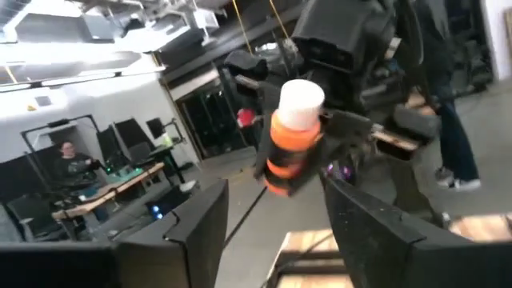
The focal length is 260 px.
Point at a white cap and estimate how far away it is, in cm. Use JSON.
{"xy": [302, 96], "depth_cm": 15.5}
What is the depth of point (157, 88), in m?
5.519
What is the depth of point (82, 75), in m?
4.095
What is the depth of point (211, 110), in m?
5.692
